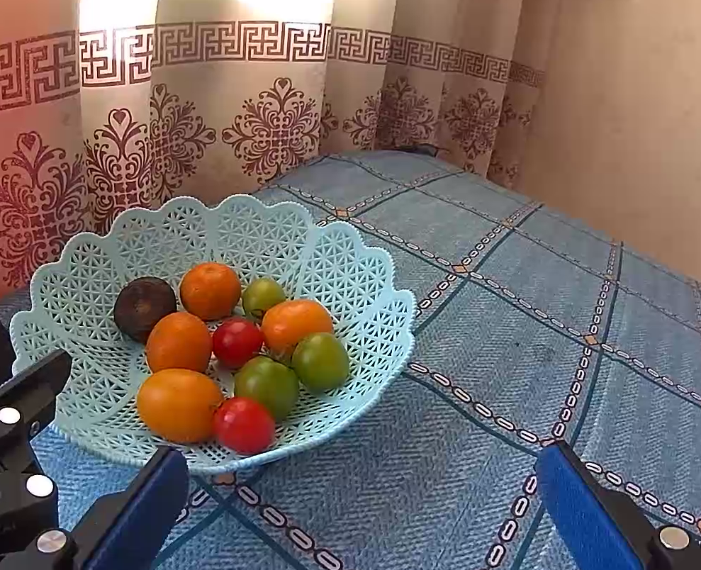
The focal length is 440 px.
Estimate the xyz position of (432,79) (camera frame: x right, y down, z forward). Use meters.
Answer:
(0.133, -0.344, 0.662)

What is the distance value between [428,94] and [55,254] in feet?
1.977

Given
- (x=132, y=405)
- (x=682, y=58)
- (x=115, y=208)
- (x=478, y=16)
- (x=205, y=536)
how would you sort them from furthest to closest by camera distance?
(x=682, y=58) → (x=478, y=16) → (x=115, y=208) → (x=132, y=405) → (x=205, y=536)

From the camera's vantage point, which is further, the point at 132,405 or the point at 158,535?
the point at 132,405

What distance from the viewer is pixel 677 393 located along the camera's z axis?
0.893 ft

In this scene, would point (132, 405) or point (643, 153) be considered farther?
point (643, 153)

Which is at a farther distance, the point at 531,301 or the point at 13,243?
the point at 531,301

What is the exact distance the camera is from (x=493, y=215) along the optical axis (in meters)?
0.474

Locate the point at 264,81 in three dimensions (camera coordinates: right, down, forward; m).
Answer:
(-0.100, -0.239, 0.467)

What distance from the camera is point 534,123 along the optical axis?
1.078 m

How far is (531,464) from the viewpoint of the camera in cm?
21.5

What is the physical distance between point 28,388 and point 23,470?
3.7 centimetres

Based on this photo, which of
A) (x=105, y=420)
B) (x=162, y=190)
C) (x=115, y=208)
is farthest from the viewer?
(x=162, y=190)

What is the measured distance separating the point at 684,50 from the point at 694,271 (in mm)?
592

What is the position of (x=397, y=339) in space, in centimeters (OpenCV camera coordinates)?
(2.4, 2.8, 22.1)

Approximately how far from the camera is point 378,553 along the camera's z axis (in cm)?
16.7

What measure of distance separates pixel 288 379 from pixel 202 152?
40.0cm

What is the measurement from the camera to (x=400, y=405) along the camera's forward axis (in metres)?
0.237

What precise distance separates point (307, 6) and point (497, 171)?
85.3 centimetres

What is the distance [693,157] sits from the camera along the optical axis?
0.824 metres

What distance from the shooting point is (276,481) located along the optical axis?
7.52 inches

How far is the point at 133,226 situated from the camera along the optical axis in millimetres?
273

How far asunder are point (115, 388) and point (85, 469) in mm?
53
